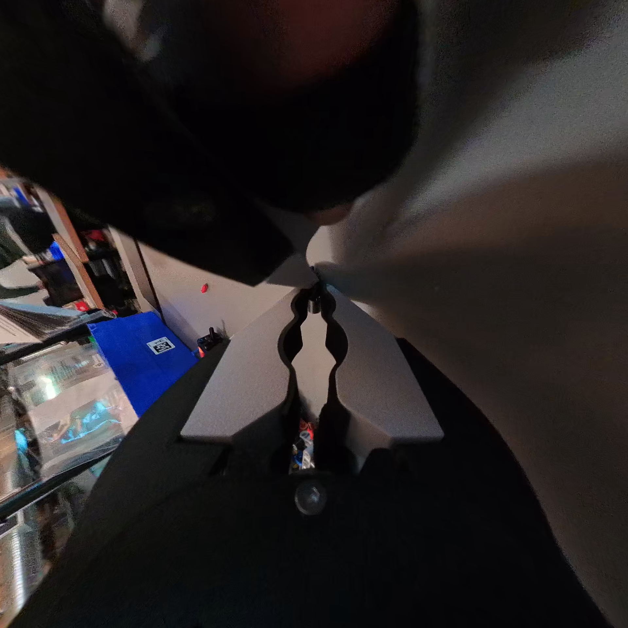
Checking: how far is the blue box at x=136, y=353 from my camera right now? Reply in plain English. 41.2 centimetres.
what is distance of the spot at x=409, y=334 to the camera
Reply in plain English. Its depth is about 12.5 centimetres.
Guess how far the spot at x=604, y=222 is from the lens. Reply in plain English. Depth: 6.9 centimetres.
